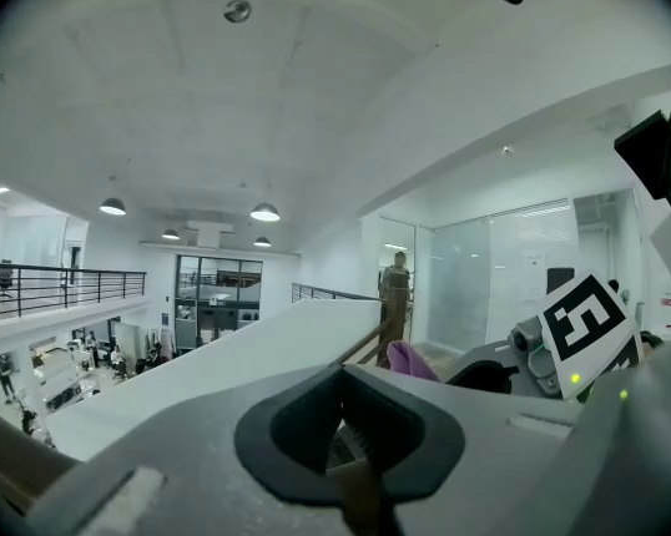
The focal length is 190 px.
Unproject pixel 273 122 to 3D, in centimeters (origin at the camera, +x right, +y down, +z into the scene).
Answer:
(-95.7, -225.2, 244.7)

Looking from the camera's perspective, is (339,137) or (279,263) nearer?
(339,137)

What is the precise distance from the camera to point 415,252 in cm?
331.9

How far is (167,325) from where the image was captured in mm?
5177

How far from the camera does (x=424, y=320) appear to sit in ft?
10.792

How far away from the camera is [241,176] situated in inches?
145.45

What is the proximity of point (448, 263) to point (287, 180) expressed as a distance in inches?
146.27

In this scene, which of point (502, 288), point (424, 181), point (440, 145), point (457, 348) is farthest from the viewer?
point (457, 348)

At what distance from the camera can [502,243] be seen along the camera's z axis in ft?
7.288

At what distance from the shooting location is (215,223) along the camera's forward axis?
473.4cm

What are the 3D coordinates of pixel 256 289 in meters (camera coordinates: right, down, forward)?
(-2.931, 0.799, 6.677)

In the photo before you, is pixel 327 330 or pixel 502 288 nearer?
pixel 327 330

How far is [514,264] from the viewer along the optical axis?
6.651ft

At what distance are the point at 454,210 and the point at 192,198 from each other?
622.7cm

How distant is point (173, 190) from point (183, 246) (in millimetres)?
1997

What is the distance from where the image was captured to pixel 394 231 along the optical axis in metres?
3.215

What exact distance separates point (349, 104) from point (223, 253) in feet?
18.617
